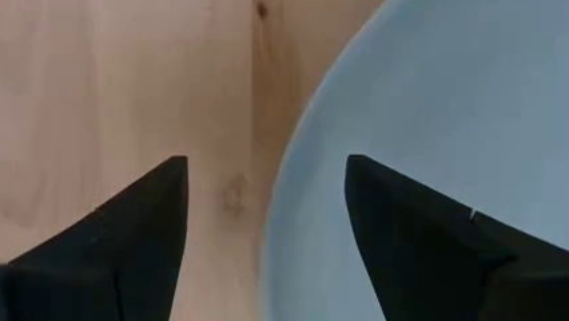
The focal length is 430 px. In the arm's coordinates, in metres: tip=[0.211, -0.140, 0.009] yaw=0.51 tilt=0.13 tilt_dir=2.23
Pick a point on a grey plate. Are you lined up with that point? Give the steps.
Grey plate: at (484, 88)
Where the gripper would land: (260, 150)
Gap right in the image ≈ 0.062 m
Gap up in the image ≈ 0.020 m
Image right, in the arm's axes = (cos(yaw), sin(yaw)) = (cos(0.51), sin(0.51)) = (0.873, 0.488)
Image up, in the arm's axes = (-sin(yaw), cos(yaw)) = (-0.488, 0.873)
Move = gap right × image right + gap up × image up = 0.062 × (0.873, 0.488) + 0.020 × (-0.488, 0.873) = (0.044, 0.048) m
Goal = tip + move = (0.211, -0.140) + (0.044, 0.048) = (0.255, -0.092) m
Distance to move = √(0.044² + 0.048²) = 0.065 m
Lined up (within 0.02 m)? 0.065 ≥ 0.02, so no
